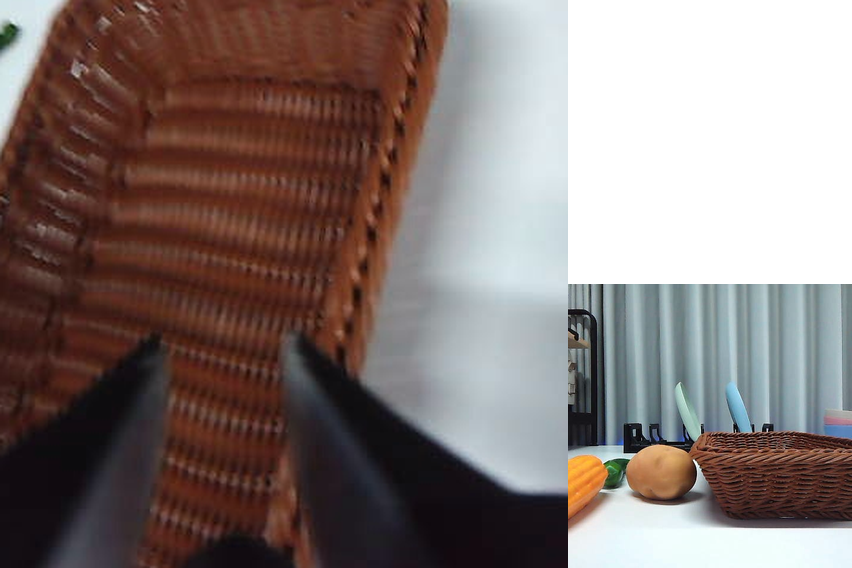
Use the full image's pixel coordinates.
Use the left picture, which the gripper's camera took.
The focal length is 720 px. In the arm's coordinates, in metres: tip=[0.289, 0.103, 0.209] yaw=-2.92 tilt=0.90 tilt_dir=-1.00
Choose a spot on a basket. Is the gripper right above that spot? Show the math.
Basket: at (214, 233)
Where the gripper would land: (419, 488)
Offset right in the image ≈ -0.083 m
Offset up in the image ≈ 0.116 m
Image right, in the arm's axes = (cos(yaw), sin(yaw)) = (cos(-2.92), sin(-2.92)) = (-0.976, -0.220)
Image up, in the arm's axes = (-sin(yaw), cos(yaw)) = (0.220, -0.976)
Move = offset right × image right + offset up × image up = -0.083 × (-0.976, -0.220) + 0.116 × (0.220, -0.976) = (0.107, -0.095) m
Goal = tip + move = (0.289, 0.103) + (0.107, -0.095) = (0.396, 0.008) m
Distance to move = √(0.107² + (-0.095)²) = 0.143 m
Lined up (within 0.02 m)? 0.143 ≥ 0.02, so no
